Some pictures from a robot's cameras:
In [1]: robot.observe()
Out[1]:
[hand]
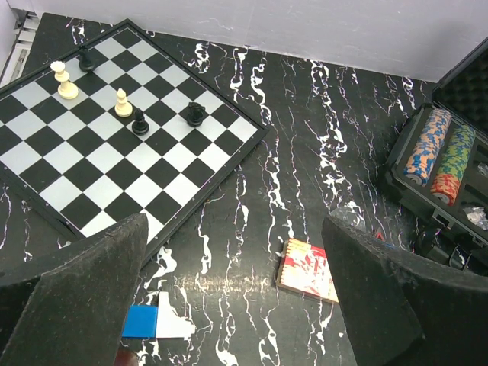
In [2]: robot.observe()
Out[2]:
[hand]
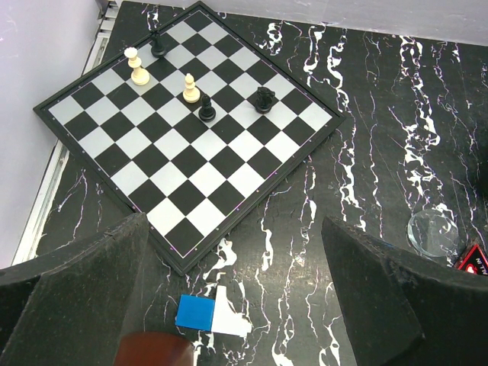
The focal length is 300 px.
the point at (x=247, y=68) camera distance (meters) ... 0.456
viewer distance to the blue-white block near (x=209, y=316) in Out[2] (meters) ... 0.321
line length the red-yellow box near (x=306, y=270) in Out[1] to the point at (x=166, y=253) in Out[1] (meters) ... 0.190
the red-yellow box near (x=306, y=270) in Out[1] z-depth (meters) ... 0.405
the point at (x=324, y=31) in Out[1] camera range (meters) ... 0.556
